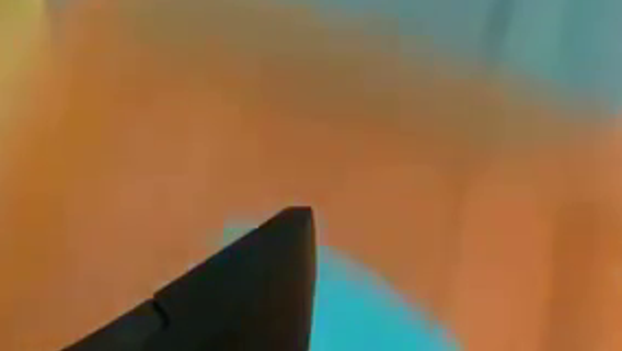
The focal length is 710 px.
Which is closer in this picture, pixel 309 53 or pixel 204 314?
pixel 204 314

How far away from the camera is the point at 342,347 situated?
254 millimetres

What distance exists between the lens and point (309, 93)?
27.9 cm

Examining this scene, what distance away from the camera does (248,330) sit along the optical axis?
0.079 m

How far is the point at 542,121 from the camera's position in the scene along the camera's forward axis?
29.7cm

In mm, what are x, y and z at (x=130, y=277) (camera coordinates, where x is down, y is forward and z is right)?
(33, 251, -59)

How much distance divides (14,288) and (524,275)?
18.1cm

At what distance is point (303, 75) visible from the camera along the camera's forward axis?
0.920 ft

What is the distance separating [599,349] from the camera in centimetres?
27.5

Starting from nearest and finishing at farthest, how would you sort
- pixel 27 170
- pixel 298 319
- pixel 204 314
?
pixel 204 314, pixel 298 319, pixel 27 170

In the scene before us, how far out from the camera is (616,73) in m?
0.312

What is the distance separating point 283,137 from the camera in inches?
10.74

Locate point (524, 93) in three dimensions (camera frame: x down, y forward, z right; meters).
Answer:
(-0.035, 0.298, 0.093)

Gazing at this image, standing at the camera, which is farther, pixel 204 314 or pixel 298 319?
pixel 298 319

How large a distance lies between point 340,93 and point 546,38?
10.2cm

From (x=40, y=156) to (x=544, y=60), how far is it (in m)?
0.206

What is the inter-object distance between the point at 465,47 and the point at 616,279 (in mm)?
116

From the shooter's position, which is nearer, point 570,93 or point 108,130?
point 108,130

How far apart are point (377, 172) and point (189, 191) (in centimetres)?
7.1

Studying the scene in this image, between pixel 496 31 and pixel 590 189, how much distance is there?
0.262ft

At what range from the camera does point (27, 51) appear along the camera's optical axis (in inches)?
10.30

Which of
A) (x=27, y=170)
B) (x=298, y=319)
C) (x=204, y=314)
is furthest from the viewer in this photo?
(x=27, y=170)

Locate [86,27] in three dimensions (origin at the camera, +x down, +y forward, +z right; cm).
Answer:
(-5.5, 26.9, -8.1)
